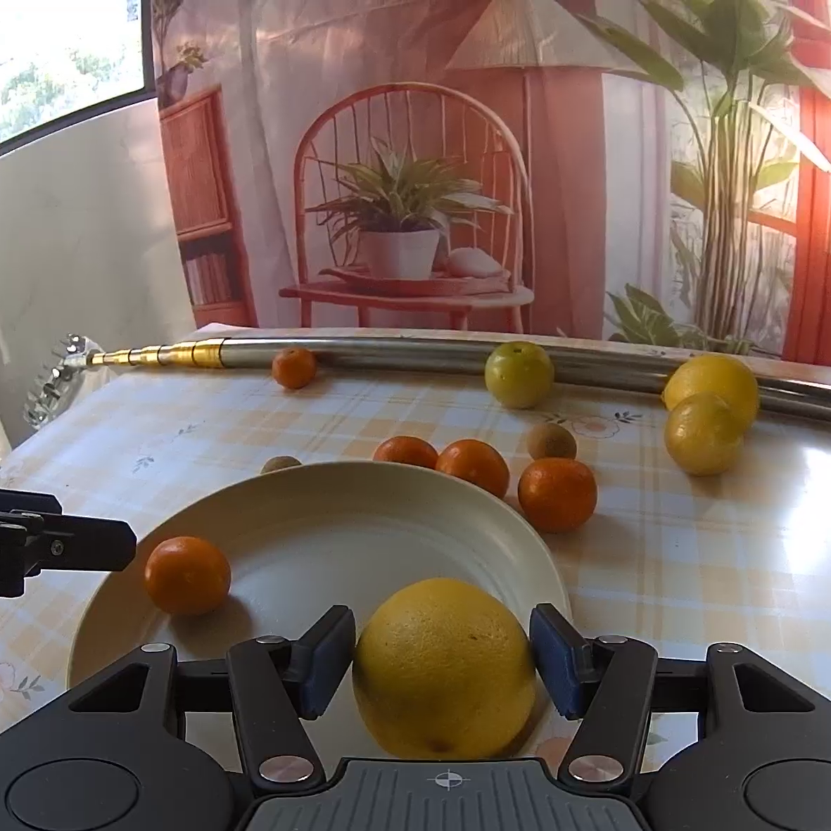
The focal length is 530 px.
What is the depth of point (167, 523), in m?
0.232
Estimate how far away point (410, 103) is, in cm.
63.2
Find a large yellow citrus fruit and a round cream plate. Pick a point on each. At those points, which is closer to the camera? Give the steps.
Large yellow citrus fruit: pixel (444, 669), depth ≈ 10.9 cm
Round cream plate: pixel (326, 521), depth ≈ 25.7 cm
Comparison: 10.9 < 25.7
Closer: large yellow citrus fruit
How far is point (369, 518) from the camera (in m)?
0.256
